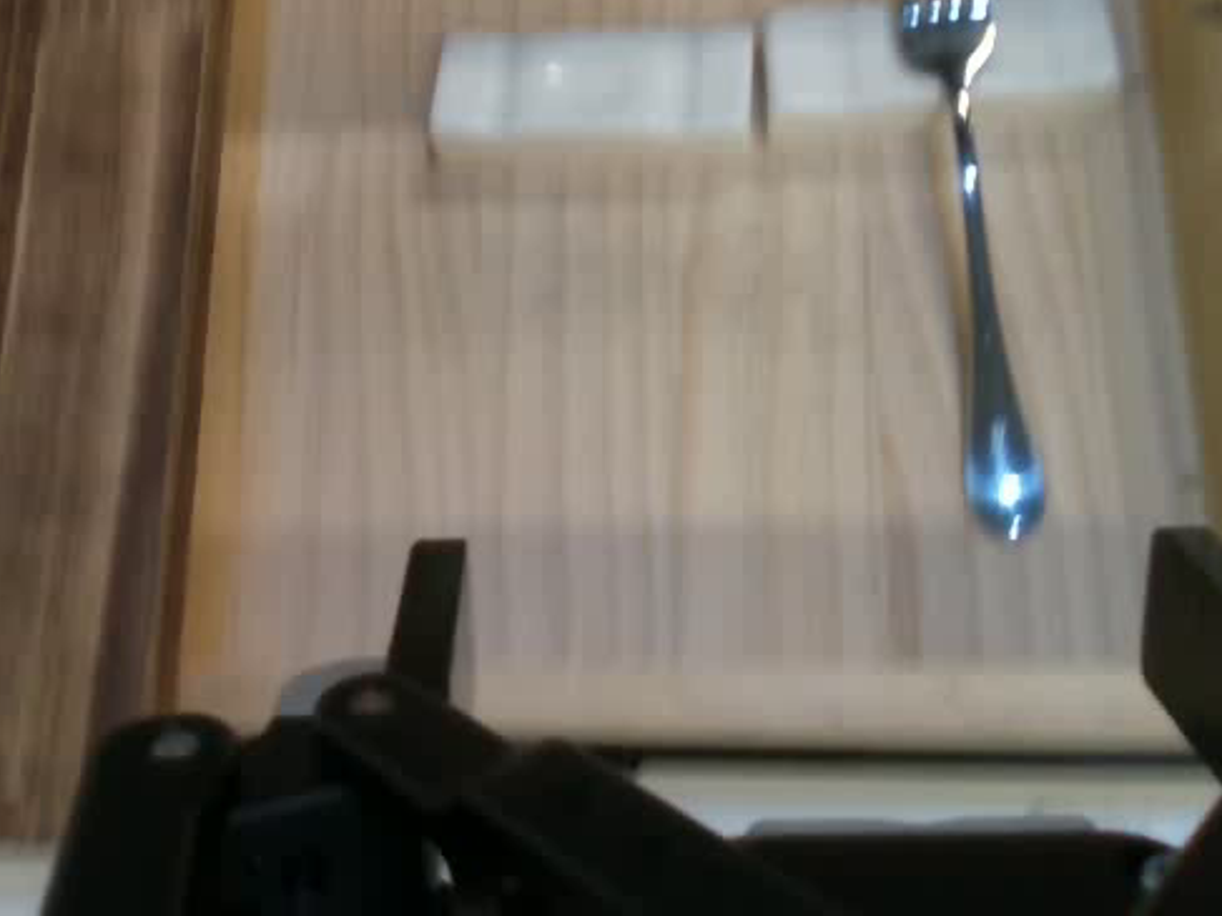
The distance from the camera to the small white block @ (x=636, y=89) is 48.7 cm.
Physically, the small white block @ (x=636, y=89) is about 10.3 cm in length.
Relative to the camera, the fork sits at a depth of 47.0 cm.
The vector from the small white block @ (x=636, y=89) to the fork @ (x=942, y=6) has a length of 9.7 cm.
